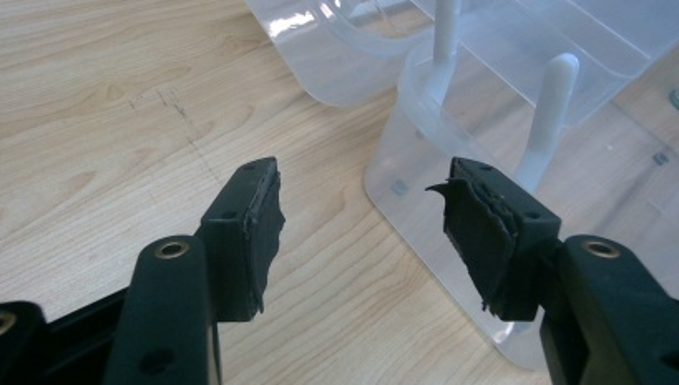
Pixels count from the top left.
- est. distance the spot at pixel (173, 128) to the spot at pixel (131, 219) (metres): 0.073
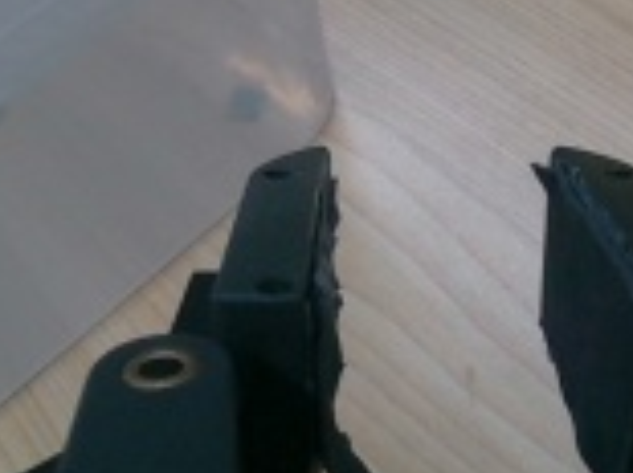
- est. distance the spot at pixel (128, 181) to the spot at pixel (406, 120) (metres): 0.087
